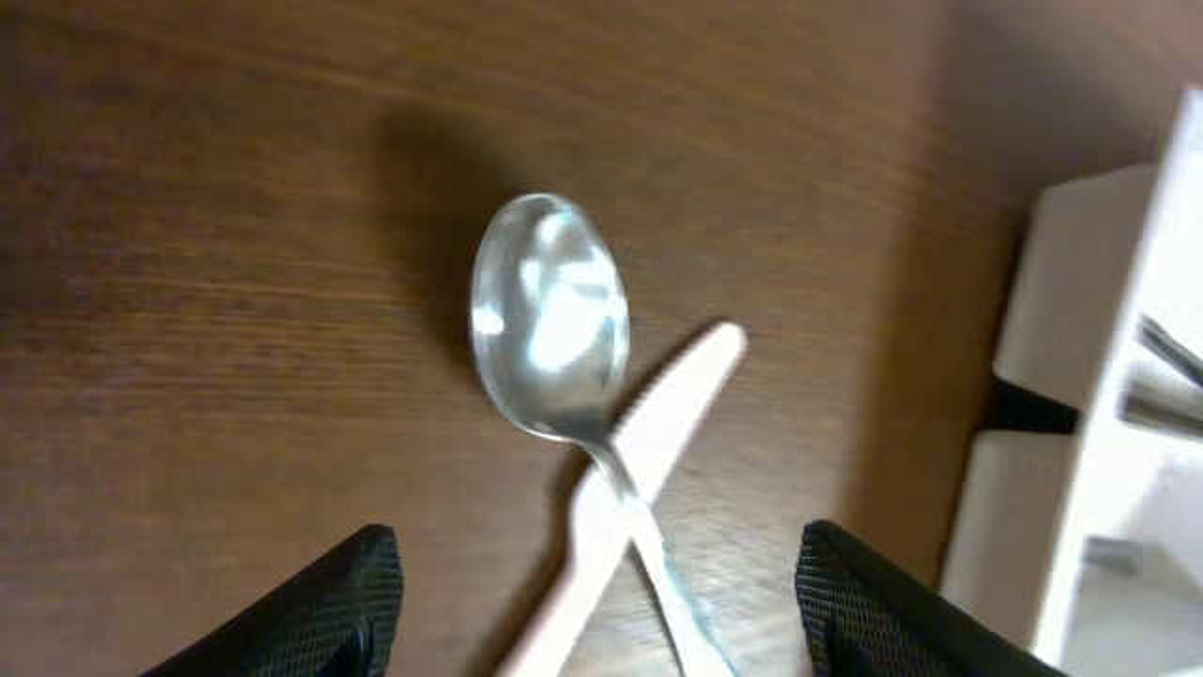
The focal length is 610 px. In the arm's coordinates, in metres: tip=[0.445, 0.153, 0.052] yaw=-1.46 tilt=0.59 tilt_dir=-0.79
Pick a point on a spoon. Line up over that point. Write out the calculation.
Spoon: pixel (549, 298)
Going straight down, the gripper lands at: (481, 453)
Error right in the picture ~ 0.012 m
Error up in the picture ~ 0.038 m
Picture right, in the arm's axes = (cos(yaw), sin(yaw)) = (cos(-1.46), sin(-1.46)) = (0.111, -0.994)
Picture up, in the arm's axes = (-sin(yaw), cos(yaw)) = (0.994, 0.111)
Move = error right * picture right + error up * picture up = 0.012 * (0.111, -0.994) + 0.038 * (0.994, 0.111) = (0.039, -0.008) m
Target = tip + move = (0.445, 0.153) + (0.039, -0.008) = (0.484, 0.145) m
Length of the move = sqrt(0.039**2 + (-0.008)**2) = 0.040 m
Lined up to begin with (within 0.02 m)? 0.040 >= 0.02, so no
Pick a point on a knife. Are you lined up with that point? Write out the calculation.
Knife: pixel (653, 433)
Going straight down, the gripper lands at: (481, 453)
Error right in the picture ~ 0.049 m
Error up in the picture ~ 0.000 m
Picture right, in the arm's axes = (cos(yaw), sin(yaw)) = (cos(-1.46), sin(-1.46)) = (0.111, -0.994)
Picture up, in the arm's axes = (-sin(yaw), cos(yaw)) = (0.994, 0.111)
Move = error right * picture right + error up * picture up = 0.049 * (0.111, -0.994) + 0.000 * (0.994, 0.111) = (0.005, -0.049) m
Target = tip + move = (0.445, 0.153) + (0.005, -0.049) = (0.450, 0.104) m
Length of the move = sqrt(0.005**2 + (-0.049)**2) = 0.049 m
Lined up (within 0.02 m)? 0.049 >= 0.02, so no
